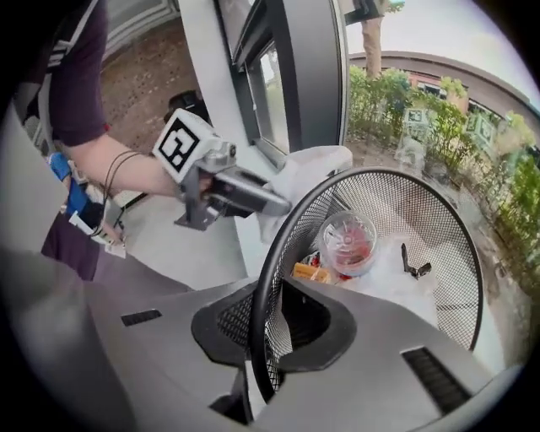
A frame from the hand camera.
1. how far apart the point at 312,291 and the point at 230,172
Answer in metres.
0.161 m.
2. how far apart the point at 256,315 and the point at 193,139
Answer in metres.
0.172 m.
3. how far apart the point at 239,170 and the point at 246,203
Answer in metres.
0.069 m.
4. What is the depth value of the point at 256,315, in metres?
0.078 m.
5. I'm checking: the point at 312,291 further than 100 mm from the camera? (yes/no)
No.
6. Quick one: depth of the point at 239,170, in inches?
7.5 in.
